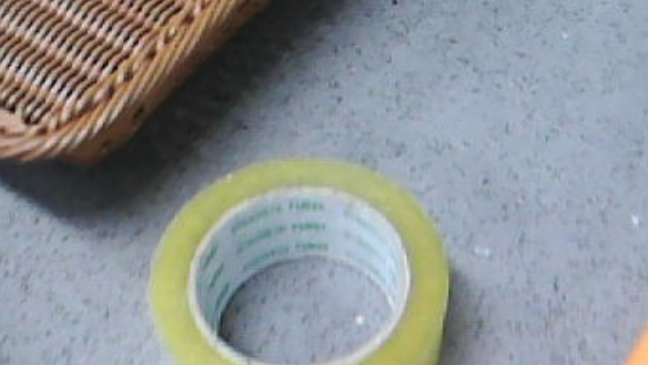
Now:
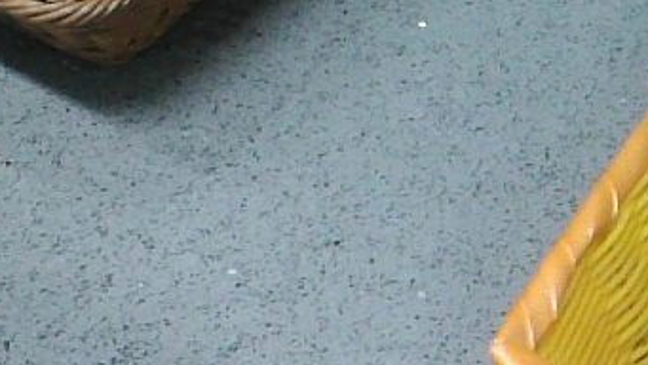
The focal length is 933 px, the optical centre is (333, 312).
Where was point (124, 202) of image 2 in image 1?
[97, 337]
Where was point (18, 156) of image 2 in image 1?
out of view
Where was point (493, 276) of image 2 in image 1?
out of view
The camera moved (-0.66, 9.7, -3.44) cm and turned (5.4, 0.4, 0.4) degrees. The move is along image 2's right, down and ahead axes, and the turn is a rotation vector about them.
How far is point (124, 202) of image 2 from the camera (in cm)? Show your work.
Match in image 1: (97, 337)
Lens distortion: small
Without the rotation = (97, 337) rotated by (-5.4, -0.4, -0.4) degrees = (89, 427)
Disparity in y = 427 - 202 = 225 px
Pixels from centre = 427 - 312 = 115 px
Depth = (focal length × move down - pixels from centre × move ahead) / disparity = (933 × 9.7 - 115 × (-3.44)) / 225 = (9050.1 - (-395.6)) / 225 = 9445.7 / 225 = 42.0 cm
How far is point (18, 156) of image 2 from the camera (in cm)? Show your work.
Match in image 1: out of view, so can't triangulate
Depth by eye ≈ 43.7 cm
